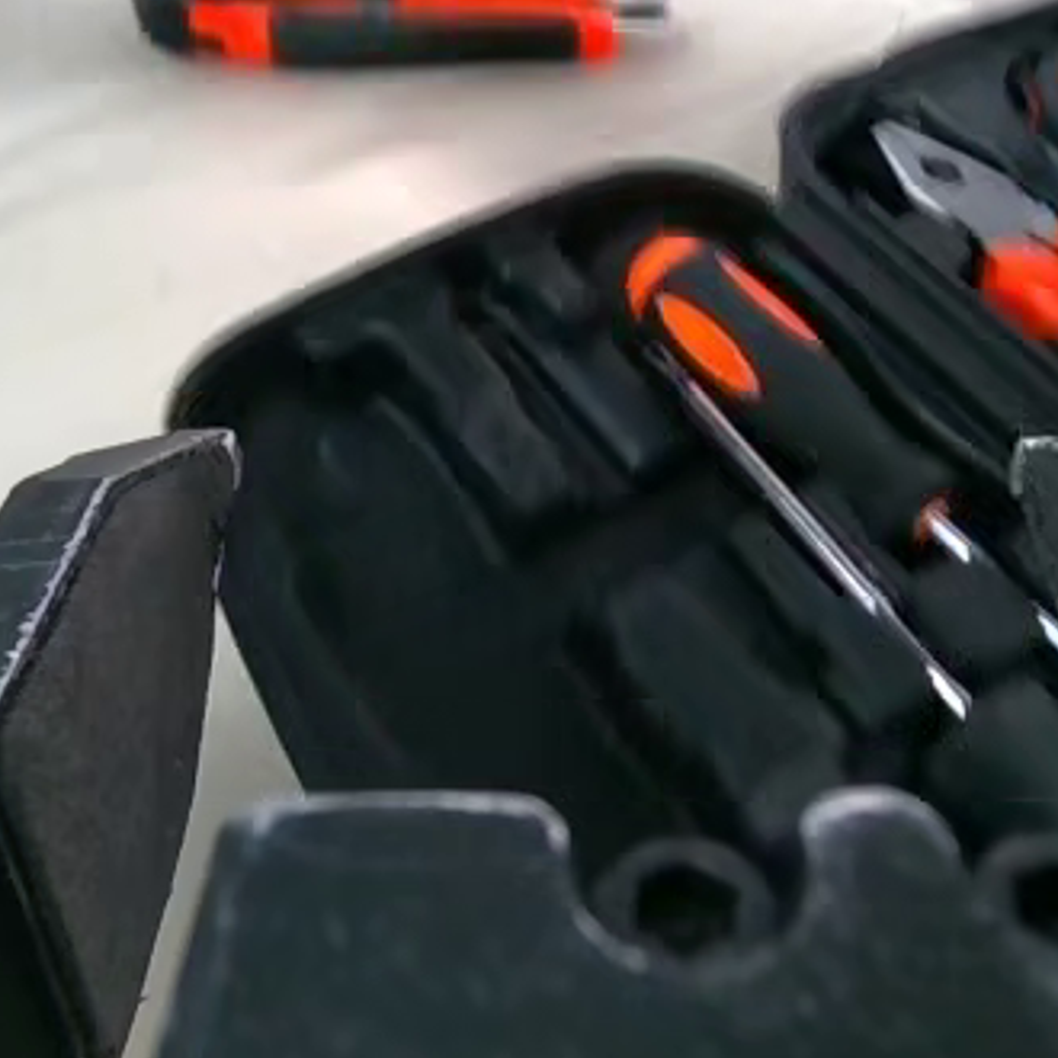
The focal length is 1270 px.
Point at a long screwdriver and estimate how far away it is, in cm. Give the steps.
Pixel: (742, 344)
Endpoints: (778, 449), (852, 378)
Size in pixels = √((852 − 778)² + (449 − 378)²) = 103 px
Physical size ≈ 2.1 cm
Distance from the camera = focal length × physical size ÷ size in pixels = 1270 × 2.1 ÷ 103 = 25.9 cm
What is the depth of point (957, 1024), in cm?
4.4
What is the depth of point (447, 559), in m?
0.243
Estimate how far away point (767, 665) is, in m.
0.210
